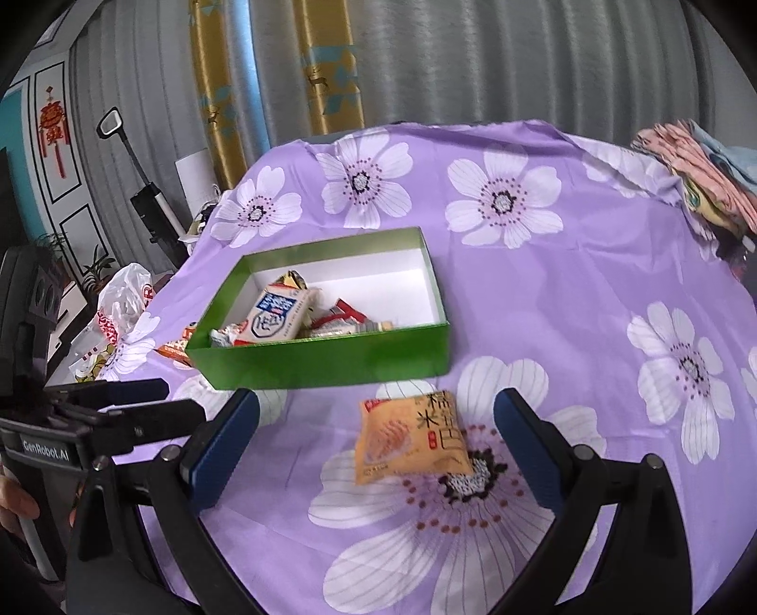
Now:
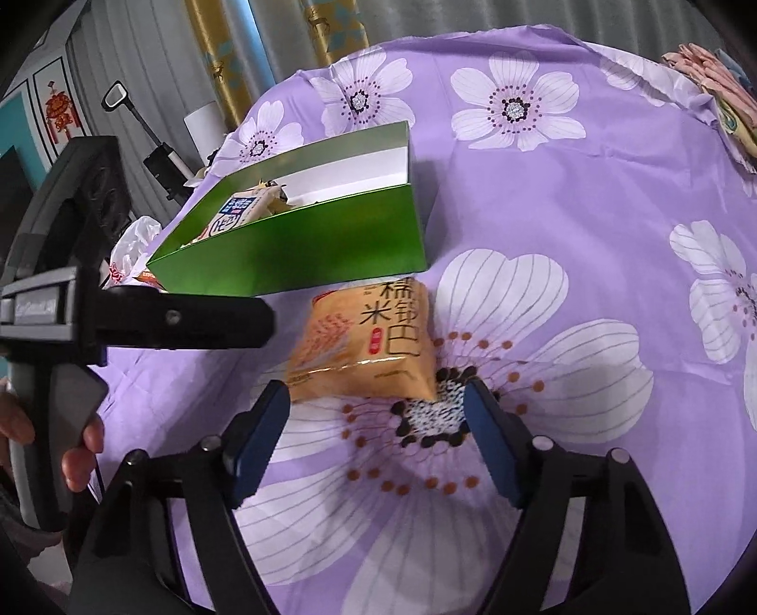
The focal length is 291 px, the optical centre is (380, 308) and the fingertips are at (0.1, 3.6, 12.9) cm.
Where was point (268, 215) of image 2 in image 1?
[310, 322]
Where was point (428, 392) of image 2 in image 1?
[467, 469]
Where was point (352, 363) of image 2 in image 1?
[419, 456]
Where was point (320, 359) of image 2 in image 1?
[394, 454]
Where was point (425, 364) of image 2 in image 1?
[464, 452]
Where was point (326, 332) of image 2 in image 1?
[393, 434]
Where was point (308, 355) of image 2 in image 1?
[383, 451]
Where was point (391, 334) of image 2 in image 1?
[442, 435]
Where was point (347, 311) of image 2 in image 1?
[405, 417]
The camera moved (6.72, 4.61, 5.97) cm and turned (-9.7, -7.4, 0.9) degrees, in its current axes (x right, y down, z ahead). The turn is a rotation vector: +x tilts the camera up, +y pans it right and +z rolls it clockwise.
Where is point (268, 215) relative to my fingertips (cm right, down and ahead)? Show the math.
Same point in image 1: (310, 322)
Lens distortion: too large to triangulate
Depth by eye ~ 24.8 cm
Right of the camera ~ -10.5 cm
Down from the camera ~ -8.8 cm
Offset = (right, down, depth) - fingertips = (-10.5, -8.8, 24.8) - (0.1, 3.6, 12.9) = (-10.6, -12.4, 11.9) cm
Would closing now pinch that exact spot? no
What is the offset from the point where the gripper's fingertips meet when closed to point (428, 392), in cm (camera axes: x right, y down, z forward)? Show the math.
Same point in image 1: (467, 469)
Lens distortion: too large to triangulate
Depth by eye ~ 12.6 cm
Right of the camera ~ 2.2 cm
Down from the camera ~ 3.8 cm
Offset = (right, down, depth) - fingertips = (2.2, 3.8, 12.6) - (0.1, 3.6, 12.9) = (2.1, 0.2, -0.3) cm
Would closing now pinch that exact spot? maybe
